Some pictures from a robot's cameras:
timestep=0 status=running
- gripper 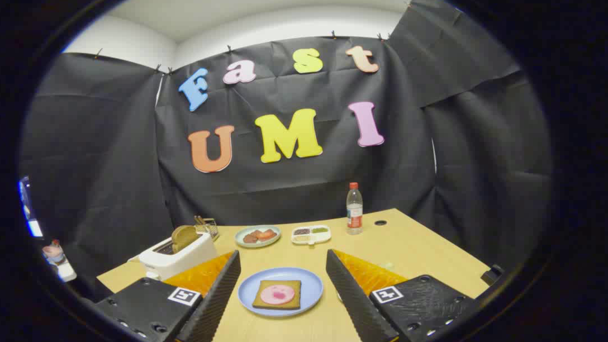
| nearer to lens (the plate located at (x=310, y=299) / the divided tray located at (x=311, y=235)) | the plate |
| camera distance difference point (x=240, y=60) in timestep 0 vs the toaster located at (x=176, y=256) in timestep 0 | 75cm |
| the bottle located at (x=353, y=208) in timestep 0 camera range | 67cm |
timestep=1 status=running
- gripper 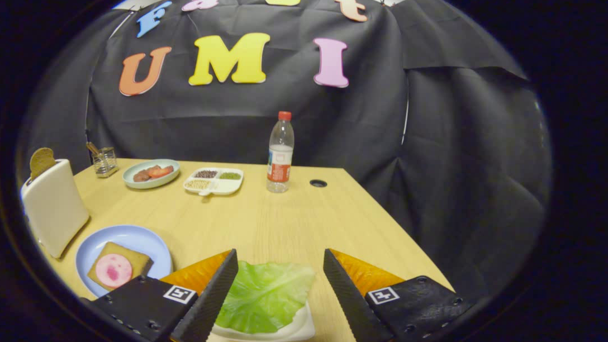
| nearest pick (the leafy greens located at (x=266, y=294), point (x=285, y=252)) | the leafy greens located at (x=266, y=294) |
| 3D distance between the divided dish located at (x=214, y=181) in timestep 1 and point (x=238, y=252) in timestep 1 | 28cm |
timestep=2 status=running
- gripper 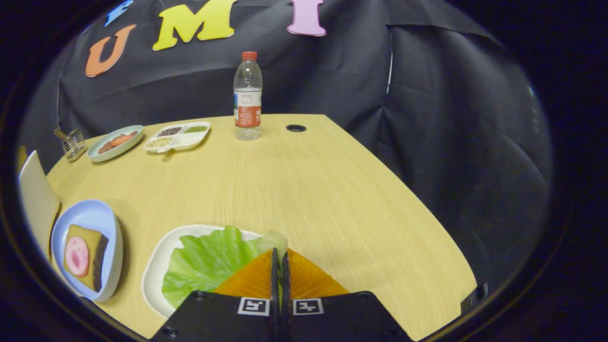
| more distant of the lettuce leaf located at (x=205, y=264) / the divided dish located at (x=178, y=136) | the divided dish |
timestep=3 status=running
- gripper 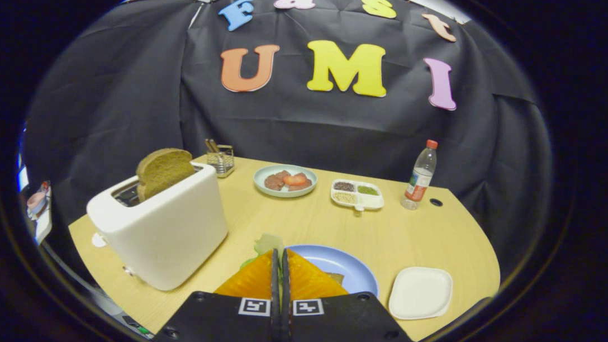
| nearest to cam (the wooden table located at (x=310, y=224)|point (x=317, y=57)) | the wooden table located at (x=310, y=224) |
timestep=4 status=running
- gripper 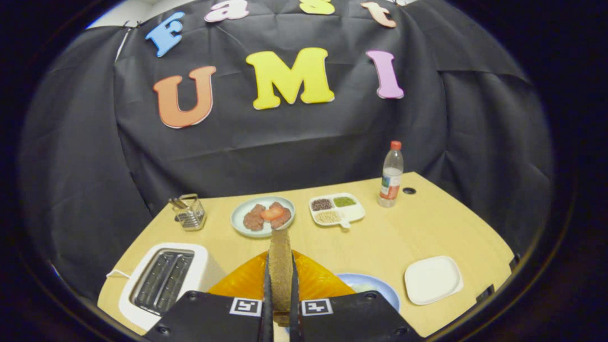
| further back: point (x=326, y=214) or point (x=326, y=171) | point (x=326, y=171) |
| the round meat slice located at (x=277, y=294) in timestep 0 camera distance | 30cm |
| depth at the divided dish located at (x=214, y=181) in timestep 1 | 46cm |
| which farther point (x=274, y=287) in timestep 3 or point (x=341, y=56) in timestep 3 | point (x=341, y=56) in timestep 3 |
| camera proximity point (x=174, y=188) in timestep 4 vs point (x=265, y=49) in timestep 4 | point (x=265, y=49) in timestep 4 |
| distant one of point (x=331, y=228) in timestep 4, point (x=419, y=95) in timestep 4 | point (x=419, y=95) in timestep 4 |
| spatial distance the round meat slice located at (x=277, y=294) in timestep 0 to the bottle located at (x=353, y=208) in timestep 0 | 46cm |
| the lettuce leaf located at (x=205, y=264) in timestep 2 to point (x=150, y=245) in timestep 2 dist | 9cm |
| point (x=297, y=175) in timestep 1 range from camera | 62cm |
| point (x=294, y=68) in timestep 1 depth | 70cm |
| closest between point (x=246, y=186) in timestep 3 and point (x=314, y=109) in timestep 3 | point (x=246, y=186) in timestep 3 |
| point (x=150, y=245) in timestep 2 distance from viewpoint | 14cm |
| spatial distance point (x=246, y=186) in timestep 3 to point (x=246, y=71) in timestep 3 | 68cm |
